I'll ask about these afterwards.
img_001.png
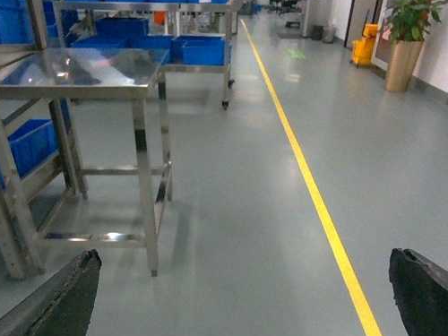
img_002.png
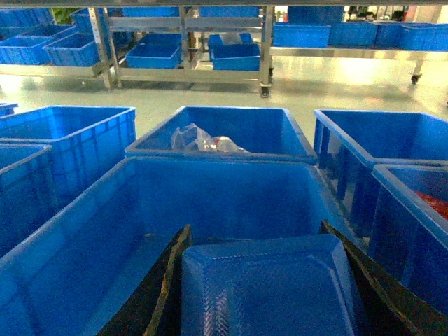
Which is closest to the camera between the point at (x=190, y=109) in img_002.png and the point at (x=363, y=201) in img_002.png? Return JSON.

{"answer": "point at (x=363, y=201) in img_002.png"}

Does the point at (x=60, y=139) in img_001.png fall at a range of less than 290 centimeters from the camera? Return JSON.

{"answer": true}

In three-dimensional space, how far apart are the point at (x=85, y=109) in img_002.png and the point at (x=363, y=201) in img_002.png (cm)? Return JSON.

{"answer_cm": 88.4}

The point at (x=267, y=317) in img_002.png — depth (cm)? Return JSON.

{"answer_cm": 6.2}

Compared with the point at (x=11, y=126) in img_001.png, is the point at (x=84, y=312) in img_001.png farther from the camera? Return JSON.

{"answer": false}

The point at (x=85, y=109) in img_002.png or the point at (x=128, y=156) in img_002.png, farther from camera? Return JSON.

{"answer": "point at (x=85, y=109) in img_002.png"}

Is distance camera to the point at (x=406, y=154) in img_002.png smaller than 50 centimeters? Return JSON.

{"answer": false}

